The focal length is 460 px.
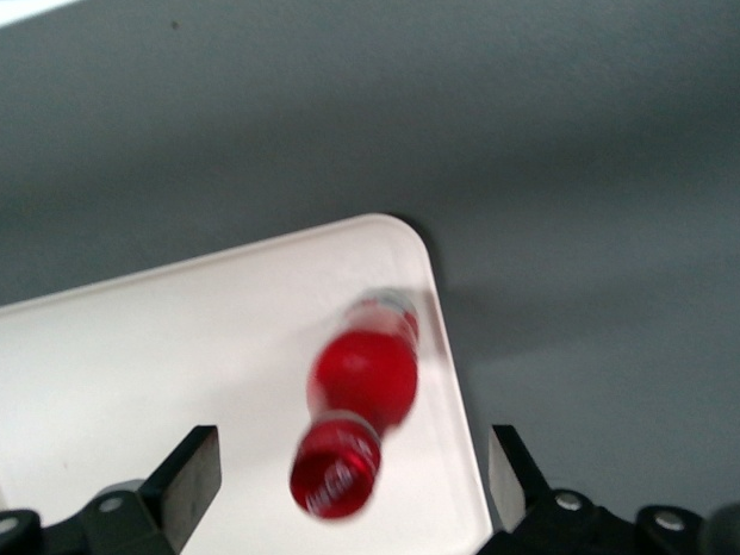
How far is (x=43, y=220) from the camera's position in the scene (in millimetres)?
317

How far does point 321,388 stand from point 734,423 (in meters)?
0.301

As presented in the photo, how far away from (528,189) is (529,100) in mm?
55

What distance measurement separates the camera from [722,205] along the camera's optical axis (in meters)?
0.289

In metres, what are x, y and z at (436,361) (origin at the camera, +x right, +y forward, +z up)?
(0.046, 0.314, -0.058)

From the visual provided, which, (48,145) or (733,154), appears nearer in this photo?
(733,154)

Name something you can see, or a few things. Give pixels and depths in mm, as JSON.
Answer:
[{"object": "bottle", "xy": [361, 390], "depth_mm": 196}, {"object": "tray", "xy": [170, 348], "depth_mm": 325}]

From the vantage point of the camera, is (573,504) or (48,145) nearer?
(573,504)

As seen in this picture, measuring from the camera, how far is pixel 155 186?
308 mm

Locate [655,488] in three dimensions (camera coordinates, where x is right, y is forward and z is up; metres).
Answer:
(0.206, 0.324, -0.153)

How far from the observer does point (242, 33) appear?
0.289 m

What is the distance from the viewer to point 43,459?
0.346 meters

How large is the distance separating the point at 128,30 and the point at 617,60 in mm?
309

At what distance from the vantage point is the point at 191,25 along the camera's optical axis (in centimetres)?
29.0

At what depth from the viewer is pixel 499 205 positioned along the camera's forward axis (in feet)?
0.974

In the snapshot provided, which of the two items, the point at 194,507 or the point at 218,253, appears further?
the point at 218,253

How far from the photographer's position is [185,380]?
329 millimetres

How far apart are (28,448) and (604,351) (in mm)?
425
